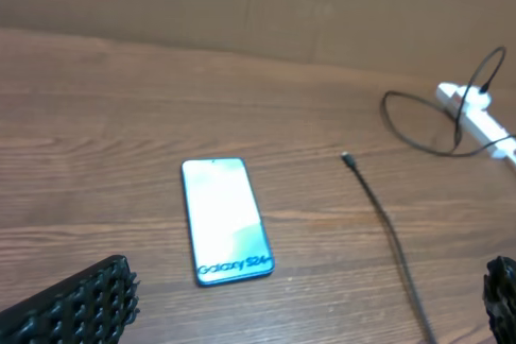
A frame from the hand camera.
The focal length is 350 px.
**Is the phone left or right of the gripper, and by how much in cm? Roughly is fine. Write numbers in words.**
Left seven centimetres

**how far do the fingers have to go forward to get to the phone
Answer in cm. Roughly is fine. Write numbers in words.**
Twenty centimetres

